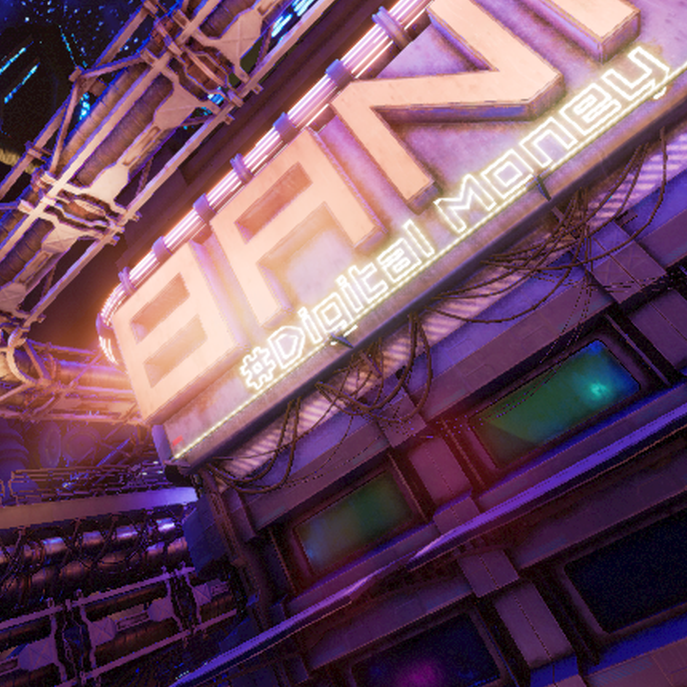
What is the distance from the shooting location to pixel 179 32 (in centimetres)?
1042

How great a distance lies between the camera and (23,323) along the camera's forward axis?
15.4m

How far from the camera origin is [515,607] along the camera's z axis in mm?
10120

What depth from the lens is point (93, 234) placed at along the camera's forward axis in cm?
1380

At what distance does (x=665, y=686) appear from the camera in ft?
28.5

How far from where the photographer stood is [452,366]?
10.8 metres

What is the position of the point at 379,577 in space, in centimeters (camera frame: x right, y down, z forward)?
(46, 324, 750)

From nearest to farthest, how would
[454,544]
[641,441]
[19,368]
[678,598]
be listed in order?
[641,441], [454,544], [678,598], [19,368]

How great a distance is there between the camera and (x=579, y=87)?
369 inches

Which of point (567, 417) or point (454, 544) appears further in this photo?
point (567, 417)

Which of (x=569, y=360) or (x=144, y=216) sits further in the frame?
(x=144, y=216)

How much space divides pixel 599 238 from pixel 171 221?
13727 mm

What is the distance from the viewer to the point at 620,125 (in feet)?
29.4

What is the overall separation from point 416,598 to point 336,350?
5.05m

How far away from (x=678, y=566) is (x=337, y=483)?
6.16 metres

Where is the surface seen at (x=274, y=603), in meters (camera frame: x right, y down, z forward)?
(-1.65, 5.90, 12.06)

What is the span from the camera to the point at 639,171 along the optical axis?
9317 millimetres

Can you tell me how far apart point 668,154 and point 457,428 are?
6305mm

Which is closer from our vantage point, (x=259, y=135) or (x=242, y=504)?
(x=242, y=504)

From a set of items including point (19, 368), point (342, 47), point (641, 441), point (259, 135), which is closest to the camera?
point (641, 441)

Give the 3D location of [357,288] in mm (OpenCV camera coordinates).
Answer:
(247, -1202, 10858)

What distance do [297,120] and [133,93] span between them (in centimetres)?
403

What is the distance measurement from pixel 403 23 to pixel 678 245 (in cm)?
760
